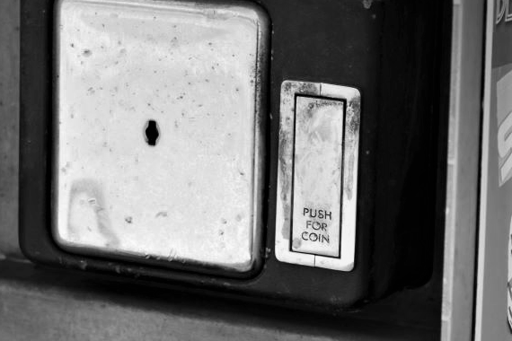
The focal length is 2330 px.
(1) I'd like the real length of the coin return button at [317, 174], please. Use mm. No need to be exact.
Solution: 90 mm
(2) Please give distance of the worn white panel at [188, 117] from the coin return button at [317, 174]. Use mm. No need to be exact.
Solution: 76 mm
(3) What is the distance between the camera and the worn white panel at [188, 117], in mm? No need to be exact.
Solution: 1176 mm
